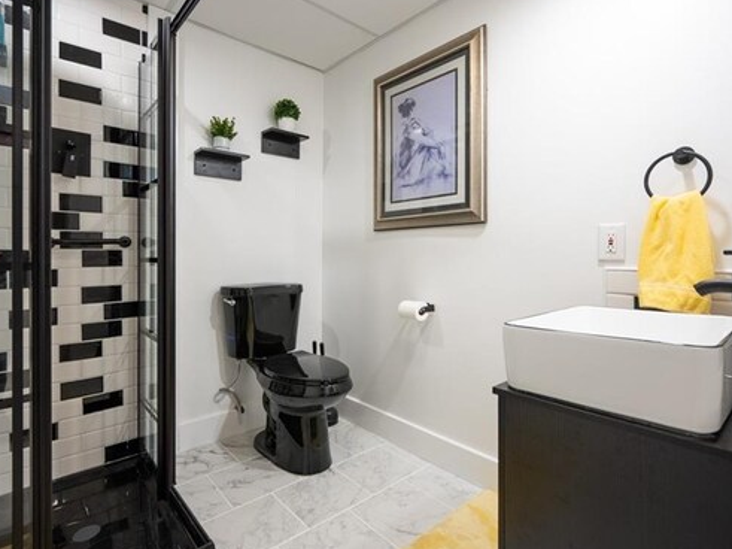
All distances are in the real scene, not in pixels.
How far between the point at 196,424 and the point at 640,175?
2244mm

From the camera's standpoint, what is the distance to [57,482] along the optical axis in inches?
65.4

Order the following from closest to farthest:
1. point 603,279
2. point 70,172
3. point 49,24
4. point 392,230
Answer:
point 49,24 → point 603,279 → point 70,172 → point 392,230

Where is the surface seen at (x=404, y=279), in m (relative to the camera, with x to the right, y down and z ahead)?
(0.20, 0.03, 2.12)

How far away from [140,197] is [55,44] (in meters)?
0.69

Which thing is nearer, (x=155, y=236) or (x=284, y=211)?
(x=155, y=236)

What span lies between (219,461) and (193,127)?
169cm

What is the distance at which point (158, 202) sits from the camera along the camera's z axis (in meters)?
1.46

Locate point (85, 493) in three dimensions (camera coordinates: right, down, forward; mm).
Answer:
(-1134, 883, 1615)

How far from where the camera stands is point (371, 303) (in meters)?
2.29

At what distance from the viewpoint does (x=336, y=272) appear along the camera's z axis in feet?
8.28

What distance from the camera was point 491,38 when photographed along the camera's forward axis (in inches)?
68.1

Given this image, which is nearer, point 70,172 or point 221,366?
point 70,172

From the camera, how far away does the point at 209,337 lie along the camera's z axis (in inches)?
84.4

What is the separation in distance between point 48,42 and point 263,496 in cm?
167

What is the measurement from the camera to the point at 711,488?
722 millimetres

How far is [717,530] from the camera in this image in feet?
2.35

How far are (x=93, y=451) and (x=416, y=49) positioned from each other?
2.43m

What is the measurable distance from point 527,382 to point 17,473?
1.22m

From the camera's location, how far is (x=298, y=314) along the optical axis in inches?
90.2

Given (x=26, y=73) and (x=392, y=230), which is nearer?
(x=26, y=73)

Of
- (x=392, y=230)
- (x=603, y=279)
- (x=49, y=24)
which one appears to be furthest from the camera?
(x=392, y=230)

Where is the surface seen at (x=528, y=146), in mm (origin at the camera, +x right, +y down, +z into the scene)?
(647, -508, 1620)
